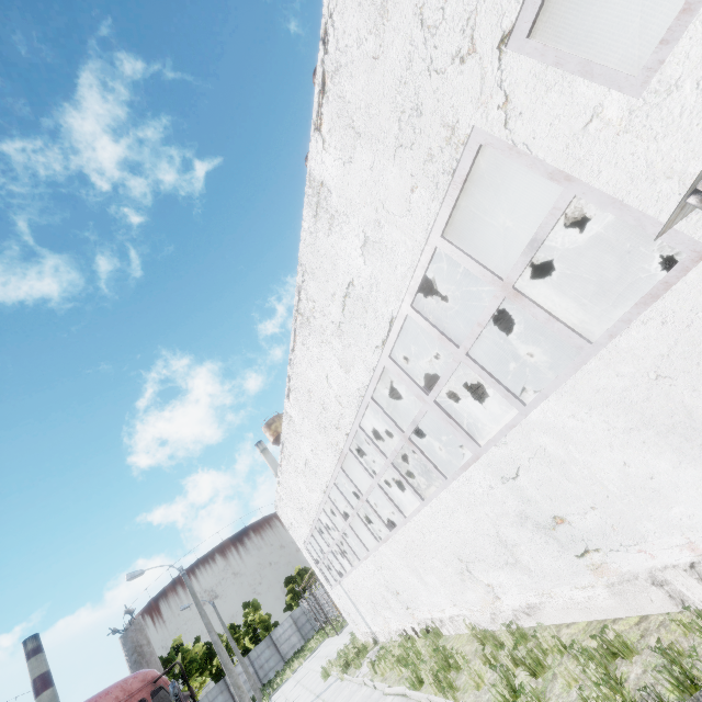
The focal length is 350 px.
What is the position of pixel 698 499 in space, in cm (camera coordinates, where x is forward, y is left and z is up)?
(362, -358, -153)

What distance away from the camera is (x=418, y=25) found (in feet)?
12.6

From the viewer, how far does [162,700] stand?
5.52 m

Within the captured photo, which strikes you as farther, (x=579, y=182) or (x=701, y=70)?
(x=579, y=182)

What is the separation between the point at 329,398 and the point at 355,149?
5.86 m

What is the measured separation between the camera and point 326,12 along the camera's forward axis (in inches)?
183

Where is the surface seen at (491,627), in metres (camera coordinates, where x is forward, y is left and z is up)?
(7.63, -3.06, -6.02)

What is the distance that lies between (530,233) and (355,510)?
39.6 ft

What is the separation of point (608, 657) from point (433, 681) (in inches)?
180

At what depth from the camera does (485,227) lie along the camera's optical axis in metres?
10.5

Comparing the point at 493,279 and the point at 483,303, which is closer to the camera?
the point at 493,279

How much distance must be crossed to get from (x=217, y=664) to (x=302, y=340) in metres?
54.8

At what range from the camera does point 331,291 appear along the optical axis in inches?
282

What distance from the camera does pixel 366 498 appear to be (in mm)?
10086

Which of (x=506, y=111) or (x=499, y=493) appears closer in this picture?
(x=506, y=111)

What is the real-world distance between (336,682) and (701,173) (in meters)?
20.3

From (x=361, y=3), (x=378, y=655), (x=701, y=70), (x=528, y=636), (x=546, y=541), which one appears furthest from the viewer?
(x=378, y=655)

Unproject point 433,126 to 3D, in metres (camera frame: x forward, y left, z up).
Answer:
(4.16, -0.98, 2.66)

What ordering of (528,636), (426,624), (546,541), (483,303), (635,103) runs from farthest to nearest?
(483,303) → (426,624) → (528,636) → (546,541) → (635,103)

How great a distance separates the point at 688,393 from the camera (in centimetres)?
332

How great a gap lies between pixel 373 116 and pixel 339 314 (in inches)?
139

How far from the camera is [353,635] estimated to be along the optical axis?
18172mm

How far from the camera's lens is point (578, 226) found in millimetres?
18141
